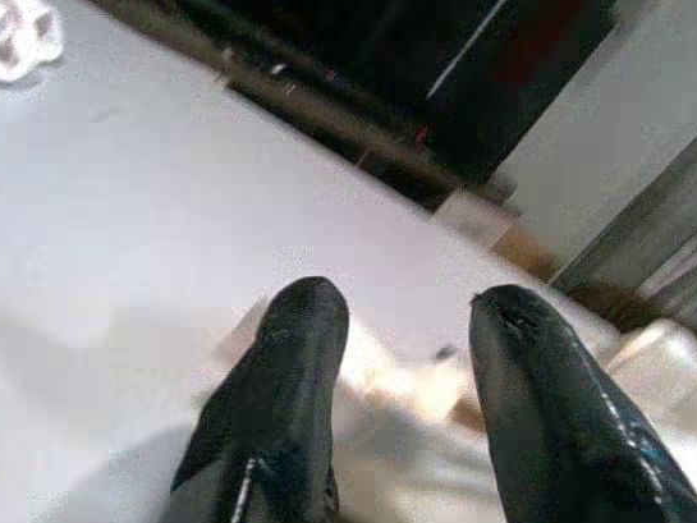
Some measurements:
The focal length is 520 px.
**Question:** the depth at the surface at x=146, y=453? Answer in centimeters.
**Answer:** Roughly 18.3 centimeters.

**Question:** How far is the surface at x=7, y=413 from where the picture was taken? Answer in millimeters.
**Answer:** Looks like 165 millimeters.

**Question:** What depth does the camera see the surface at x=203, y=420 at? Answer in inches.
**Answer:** 2.7 inches.

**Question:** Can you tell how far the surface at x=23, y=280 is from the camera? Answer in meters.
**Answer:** It's 0.213 meters away.

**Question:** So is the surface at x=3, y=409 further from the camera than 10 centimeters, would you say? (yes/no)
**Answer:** yes

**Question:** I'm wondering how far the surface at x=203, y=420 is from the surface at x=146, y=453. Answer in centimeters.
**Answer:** Best guess: 13.3 centimeters.

